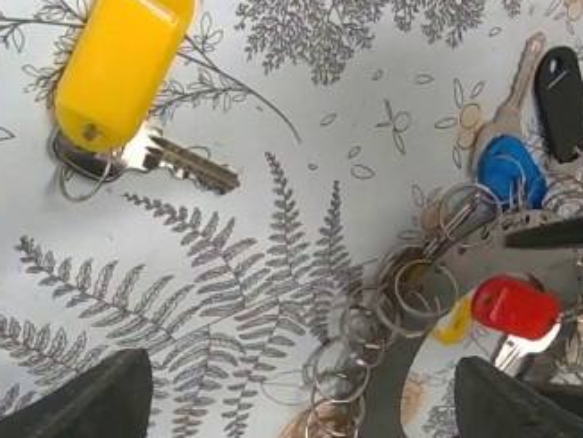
Query: If the red key at (508, 306) must end up exactly halfway across the photo, which way does it travel, left or right?
Result: left
Query: Would the left-right distance between the red key at (508, 306) and the yellow tag at (138, 20) start shrinking if the red key at (508, 306) rolled toward the left of the picture?
Result: yes
Query: With focus locked on the red key at (508, 306), does the yellow tag at (138, 20) sit behind the focus or in front of the focus?
Result: in front of the focus
Query: To reach the yellow tag at (138, 20) from the image centre, should the gripper move away from or towards the image's right edge?
Result: away from
Query: Would the black tag at (560, 93) survive a crop that discards the left half of the image?
Result: yes
Query: Looking at a transparency of this image from the side where it reads correctly, is the black tag at (560, 93) to the right or left?
Result: right
